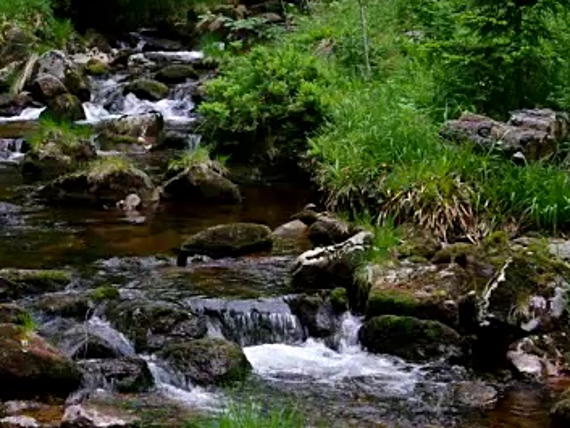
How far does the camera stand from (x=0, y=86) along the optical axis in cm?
1955

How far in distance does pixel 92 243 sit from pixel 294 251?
7.73ft

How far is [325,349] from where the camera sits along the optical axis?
337 inches

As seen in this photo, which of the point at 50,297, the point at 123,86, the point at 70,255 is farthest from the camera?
the point at 123,86

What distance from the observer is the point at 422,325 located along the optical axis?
8.36m

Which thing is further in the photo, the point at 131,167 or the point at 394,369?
the point at 131,167

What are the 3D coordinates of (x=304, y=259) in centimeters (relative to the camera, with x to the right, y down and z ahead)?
(20, 46, 981)

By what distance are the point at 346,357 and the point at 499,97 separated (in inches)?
202

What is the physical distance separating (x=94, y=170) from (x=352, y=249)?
490 cm

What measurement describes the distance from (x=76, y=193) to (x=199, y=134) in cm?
362

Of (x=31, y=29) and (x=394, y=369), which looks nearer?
(x=394, y=369)

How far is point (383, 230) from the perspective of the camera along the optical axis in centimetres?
990

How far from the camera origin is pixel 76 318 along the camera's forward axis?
8.54m

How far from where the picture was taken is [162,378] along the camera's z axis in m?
7.68

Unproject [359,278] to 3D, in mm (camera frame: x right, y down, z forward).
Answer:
(708, 619, 9258)

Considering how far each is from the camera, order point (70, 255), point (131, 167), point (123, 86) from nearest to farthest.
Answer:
point (70, 255)
point (131, 167)
point (123, 86)

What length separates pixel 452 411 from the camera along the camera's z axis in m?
7.22

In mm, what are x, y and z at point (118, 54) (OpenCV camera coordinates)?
(-4222, -4060, 24329)

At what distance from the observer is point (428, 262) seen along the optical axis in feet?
30.7

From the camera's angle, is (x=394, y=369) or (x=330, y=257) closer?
(x=394, y=369)

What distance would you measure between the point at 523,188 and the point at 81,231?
5142mm

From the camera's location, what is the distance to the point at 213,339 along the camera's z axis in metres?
8.02

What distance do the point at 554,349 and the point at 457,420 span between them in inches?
58.1
